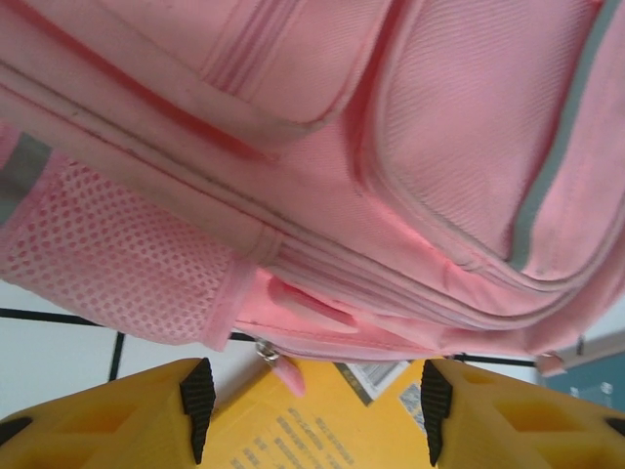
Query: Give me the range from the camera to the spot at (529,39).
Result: about 6.7 in
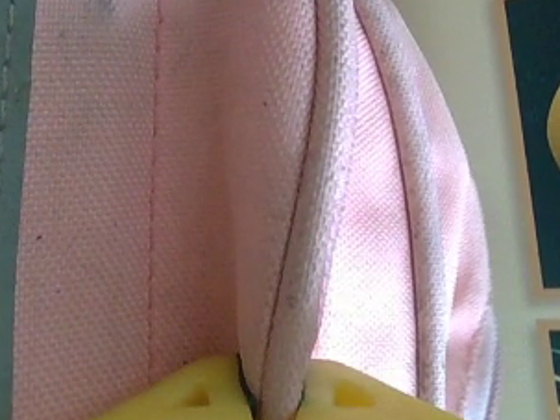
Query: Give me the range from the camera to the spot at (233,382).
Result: about 3.4 in
